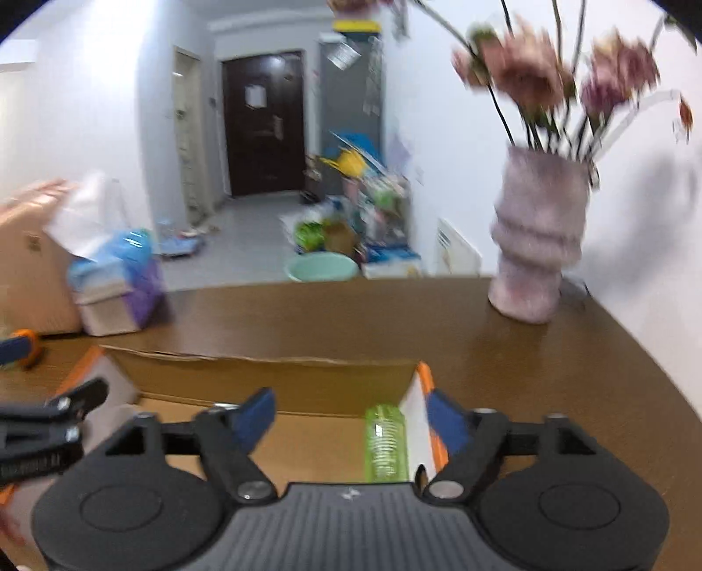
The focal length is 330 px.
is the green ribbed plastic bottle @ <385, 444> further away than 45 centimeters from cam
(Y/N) N
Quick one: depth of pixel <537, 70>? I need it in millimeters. ~150 millimeters
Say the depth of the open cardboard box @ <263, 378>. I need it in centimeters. ~27.1 centimeters
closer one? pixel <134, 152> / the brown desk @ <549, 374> the brown desk @ <549, 374>
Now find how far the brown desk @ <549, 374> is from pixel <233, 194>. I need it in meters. ~4.719 meters
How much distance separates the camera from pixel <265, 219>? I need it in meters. ~3.418 meters
